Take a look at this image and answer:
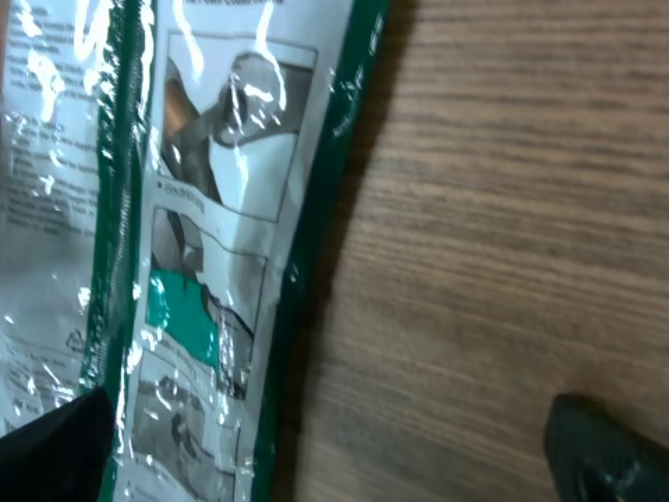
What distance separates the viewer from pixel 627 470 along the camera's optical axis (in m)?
0.07

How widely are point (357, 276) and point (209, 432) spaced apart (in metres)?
0.06

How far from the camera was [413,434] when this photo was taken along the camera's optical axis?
0.374 feet

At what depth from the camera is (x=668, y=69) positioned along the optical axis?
8.0 centimetres

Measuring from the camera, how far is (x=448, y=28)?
0.316 feet

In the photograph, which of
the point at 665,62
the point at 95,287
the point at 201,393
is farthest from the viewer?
the point at 95,287

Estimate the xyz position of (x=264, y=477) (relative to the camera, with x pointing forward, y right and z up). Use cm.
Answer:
(12.5, -2.0, -6.3)

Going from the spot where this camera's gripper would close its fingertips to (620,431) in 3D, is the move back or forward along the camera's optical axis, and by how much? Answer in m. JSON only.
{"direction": "back", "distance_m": 0.020}

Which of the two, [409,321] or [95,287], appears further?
[95,287]

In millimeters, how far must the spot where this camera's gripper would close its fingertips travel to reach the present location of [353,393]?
27

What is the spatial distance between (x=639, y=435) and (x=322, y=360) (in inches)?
2.87

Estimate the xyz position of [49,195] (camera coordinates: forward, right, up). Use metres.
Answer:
(0.148, -0.095, 0.018)

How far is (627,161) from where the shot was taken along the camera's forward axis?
85 mm

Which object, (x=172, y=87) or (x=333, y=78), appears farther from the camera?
(x=172, y=87)

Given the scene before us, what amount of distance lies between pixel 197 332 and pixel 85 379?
0.06m

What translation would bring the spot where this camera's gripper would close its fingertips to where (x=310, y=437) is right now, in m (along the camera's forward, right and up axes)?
(0.035, -0.006, -0.019)

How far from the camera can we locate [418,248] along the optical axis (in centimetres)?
10.6

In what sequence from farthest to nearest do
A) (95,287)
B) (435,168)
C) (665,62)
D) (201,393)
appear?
(95,287), (201,393), (435,168), (665,62)

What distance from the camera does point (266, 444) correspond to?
122 millimetres

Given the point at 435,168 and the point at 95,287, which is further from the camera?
the point at 95,287

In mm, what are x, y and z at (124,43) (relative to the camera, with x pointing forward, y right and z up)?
(126, -59, 58)

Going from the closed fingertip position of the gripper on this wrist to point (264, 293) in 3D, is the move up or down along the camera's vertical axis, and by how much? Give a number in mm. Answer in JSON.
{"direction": "up", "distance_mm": 24}

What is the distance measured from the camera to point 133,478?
15.3 centimetres

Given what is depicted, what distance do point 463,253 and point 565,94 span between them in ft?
0.12

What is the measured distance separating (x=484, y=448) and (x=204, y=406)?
0.07m

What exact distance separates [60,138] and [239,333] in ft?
0.30

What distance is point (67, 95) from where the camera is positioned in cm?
13.8
